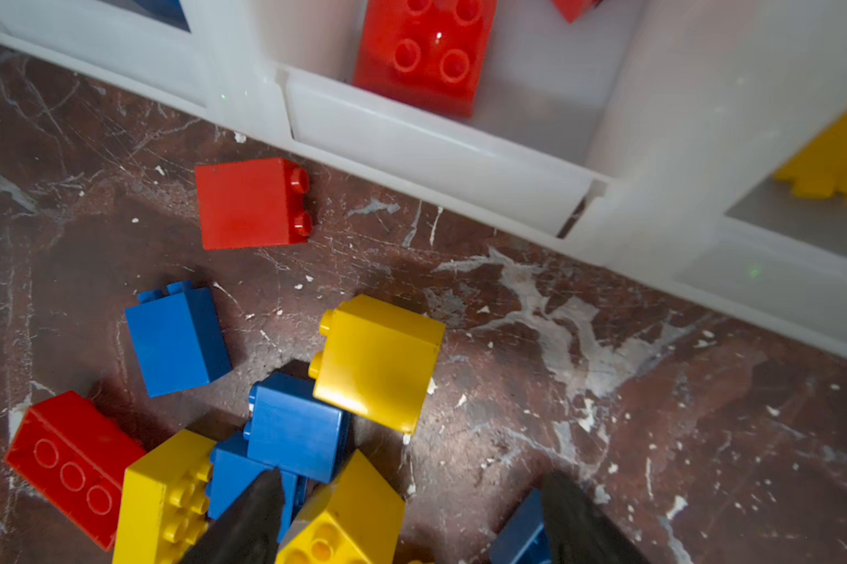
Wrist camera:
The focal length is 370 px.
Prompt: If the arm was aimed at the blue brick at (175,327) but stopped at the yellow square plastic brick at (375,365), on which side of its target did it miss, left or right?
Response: Right.

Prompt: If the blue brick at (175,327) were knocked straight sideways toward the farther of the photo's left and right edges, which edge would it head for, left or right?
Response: Right.

